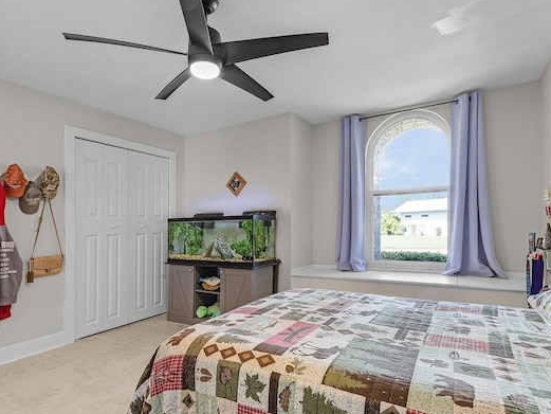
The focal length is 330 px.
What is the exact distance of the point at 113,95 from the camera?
3190 mm

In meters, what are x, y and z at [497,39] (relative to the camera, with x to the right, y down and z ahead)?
(1.56, -1.17, 2.36)

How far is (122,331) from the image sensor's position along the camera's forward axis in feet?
11.5

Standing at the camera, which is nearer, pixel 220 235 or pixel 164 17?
pixel 164 17

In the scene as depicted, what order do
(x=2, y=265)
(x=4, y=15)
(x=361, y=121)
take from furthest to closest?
(x=361, y=121) → (x=2, y=265) → (x=4, y=15)

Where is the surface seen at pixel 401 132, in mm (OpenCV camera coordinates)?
(1470, -865, 3890)

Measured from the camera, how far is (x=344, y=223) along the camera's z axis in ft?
12.7

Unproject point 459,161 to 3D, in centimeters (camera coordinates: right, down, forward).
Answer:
(183, -45, 332)

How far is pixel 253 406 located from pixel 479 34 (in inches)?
104

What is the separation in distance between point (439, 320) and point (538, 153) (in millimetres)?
2441

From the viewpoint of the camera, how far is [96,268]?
137 inches

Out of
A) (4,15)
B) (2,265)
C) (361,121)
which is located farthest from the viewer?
(361,121)

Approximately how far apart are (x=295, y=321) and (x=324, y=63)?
2.03 meters

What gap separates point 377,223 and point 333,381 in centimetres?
308

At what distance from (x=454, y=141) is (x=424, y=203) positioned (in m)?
0.73

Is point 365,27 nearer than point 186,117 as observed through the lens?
Yes

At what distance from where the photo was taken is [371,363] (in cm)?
115

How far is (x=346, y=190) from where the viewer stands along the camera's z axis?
3.88 metres

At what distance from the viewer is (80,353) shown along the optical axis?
2.91 m

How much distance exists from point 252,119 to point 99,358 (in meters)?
2.94

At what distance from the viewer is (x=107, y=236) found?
11.8ft

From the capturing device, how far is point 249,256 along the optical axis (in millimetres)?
3420

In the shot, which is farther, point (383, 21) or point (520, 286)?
point (520, 286)
